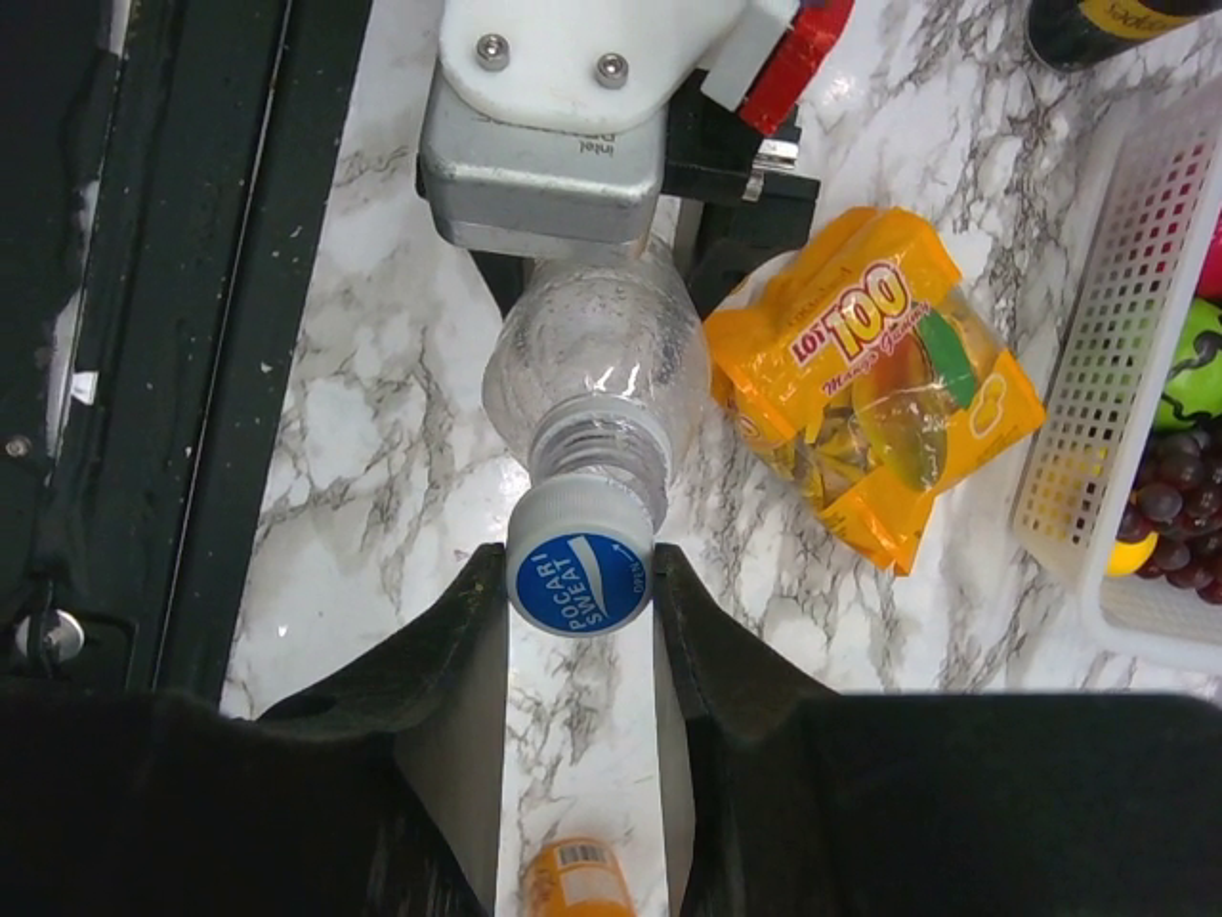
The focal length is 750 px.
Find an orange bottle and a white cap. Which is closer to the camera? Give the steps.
Orange bottle: at (575, 879), depth ~ 43.6 cm
White cap: at (579, 545), depth ~ 13.2 cm
Compare the depths: 13.2 < 43.6
Closer: white cap
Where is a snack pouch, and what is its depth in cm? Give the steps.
Location: (863, 381)
Edges: (787, 266), (954, 482)
Size in pixels = sqrt((954 - 787)**2 + (482 - 266)**2) = 273 px
Actual size ~ 14.8 cm
Distance = focal length * actual size / size in pixels = 750 * 14.8 / 273 = 40.7 cm
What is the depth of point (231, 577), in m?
0.403
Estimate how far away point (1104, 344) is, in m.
0.441
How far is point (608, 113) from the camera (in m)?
0.124
